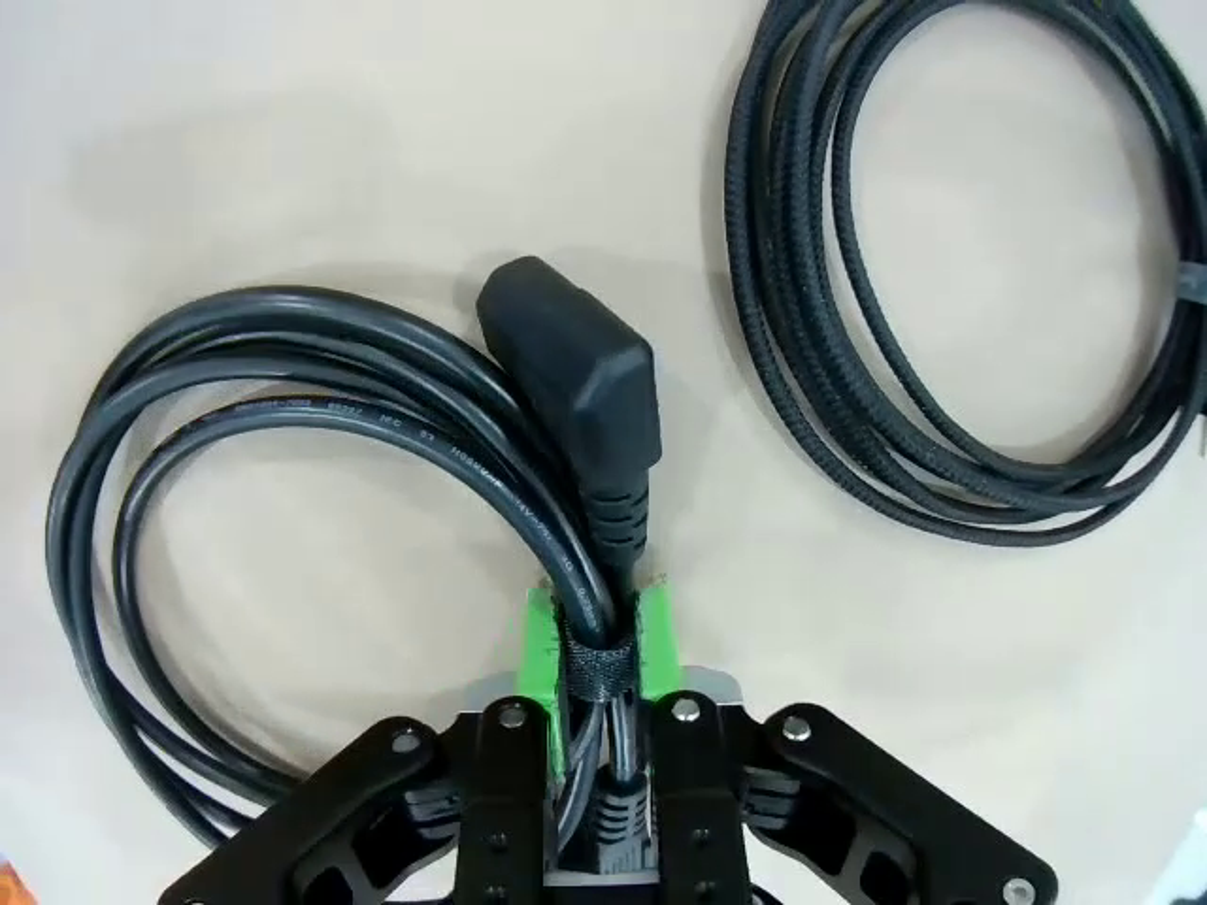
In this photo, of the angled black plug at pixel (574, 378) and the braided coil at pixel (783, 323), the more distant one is the braided coil.
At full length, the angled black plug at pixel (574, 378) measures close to 4.9 centimeters.
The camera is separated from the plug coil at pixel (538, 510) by 12.7 centimeters.
